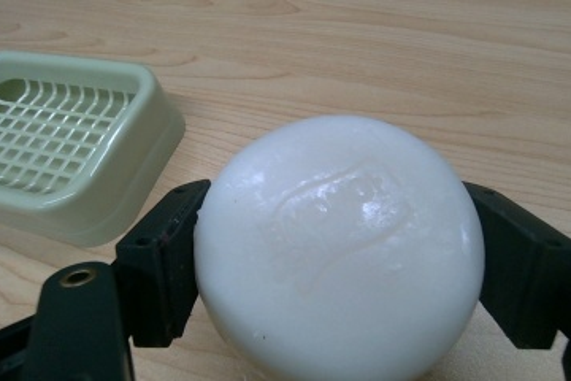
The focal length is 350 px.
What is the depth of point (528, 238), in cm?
6.8
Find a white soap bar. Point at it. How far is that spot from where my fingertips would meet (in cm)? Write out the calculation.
Where the fingertips would meet: at (328, 210), depth ≈ 11.2 cm
White soap bar: at (340, 253), depth ≈ 6.9 cm
Forward = object depth - fingertip depth = 6.9 - 11.2 = -4.3 cm
Right of the fingertips ≈ -0.1 cm
Down from the fingertips ≈ 0.6 cm
Distance = sqrt(forward^2 + right^2 + down^2) = sqrt((-4.3)^2 + (-0.1)^2 + 0.6^2) = 4.3 cm
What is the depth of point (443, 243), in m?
0.070
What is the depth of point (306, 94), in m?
0.191
